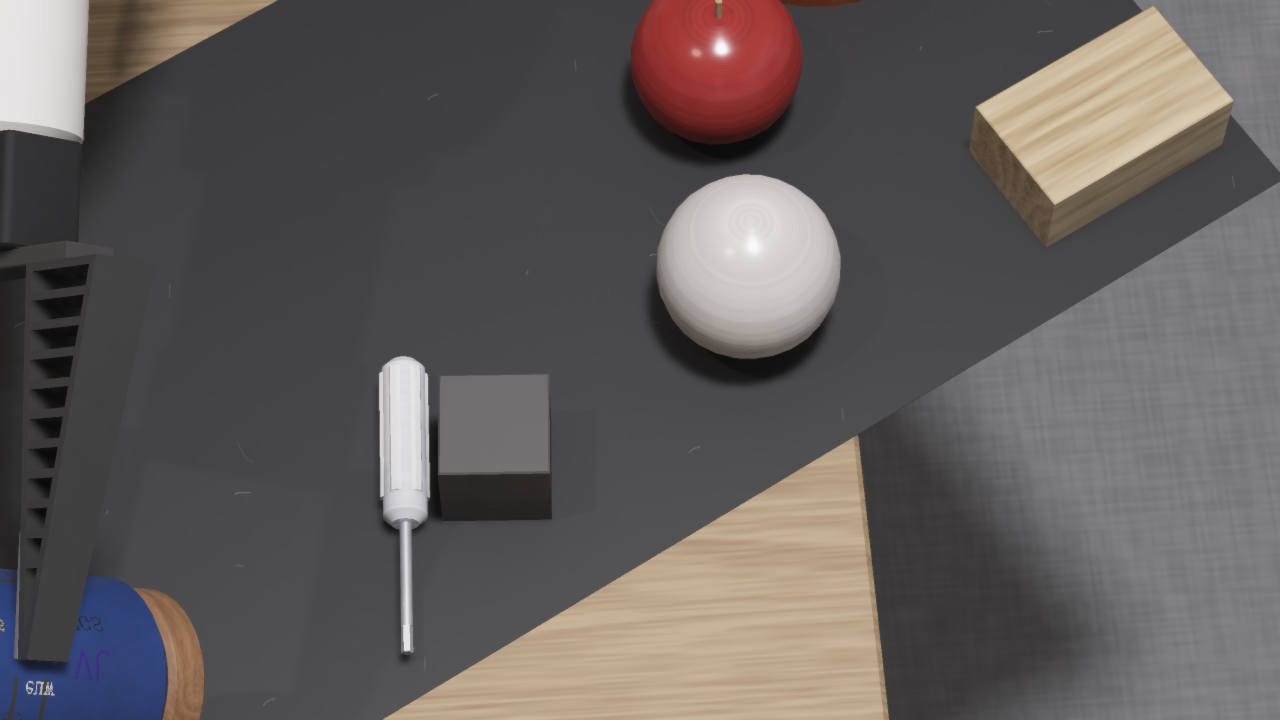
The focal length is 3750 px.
Q1. Judge whether the spot at pixel [132, 685] lies more than 0.8 m away from the camera. Yes or no?
A1. yes

Q2. Less than 3 m from the camera: is that where the ball near [748, 266] is? Yes or no?
A2. yes

Q3. Find the depth of the screwdriver near [404, 466].
A3. roughly 1.34 m

Q4. Checking: how far is the spot at pixel [1034, 209] from my camera right now?
A4. roughly 1.39 m

Q5. Tell me the distance between the camera and the spot at pixel [812, 343].
A5. roughly 1.38 m

Q6. Tell me how far into the scene the block near [1099, 125] sits, measured from the camera.
A6. roughly 1.39 m

Q7. From the camera, how far is the spot at pixel [135, 382]?
A7. roughly 1.37 m

Q8. Report the depth value at the spot at pixel [735, 647].
A8. roughly 1.33 m

